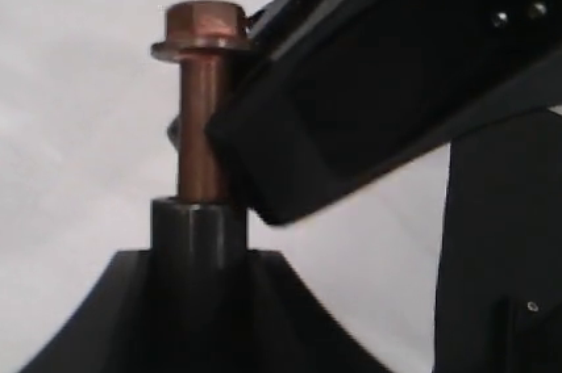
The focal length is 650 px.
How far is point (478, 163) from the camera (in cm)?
60.1
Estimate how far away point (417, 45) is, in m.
0.11
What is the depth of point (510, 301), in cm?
50.3
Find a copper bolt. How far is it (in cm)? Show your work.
Position in the image: (205, 30)
Edges: (200, 1), (200, 202)
Span in pixels = 202 - 1 = 201 px
Real span: about 3.4 cm
Depth = focal length * real span / span in pixels = 650 * 3.4 / 201 = 11.0 cm
